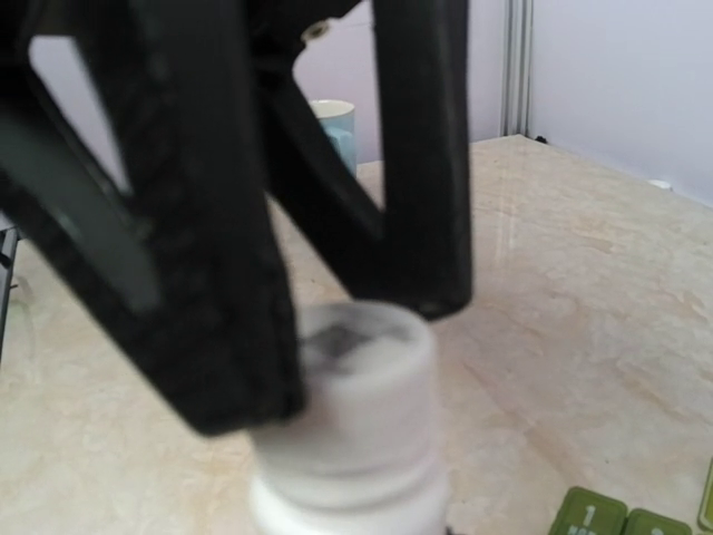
the surface at (448, 65) distance from viewpoint:
76 mm
closer one (the surface at (353, 275), the surface at (564, 39)):
the surface at (353, 275)
closer to viewer the surface at (28, 327) vs the surface at (300, 81):
the surface at (28, 327)
measured depth of the surface at (32, 115):
67 mm
the surface at (557, 39) z distance from camera:
770 mm
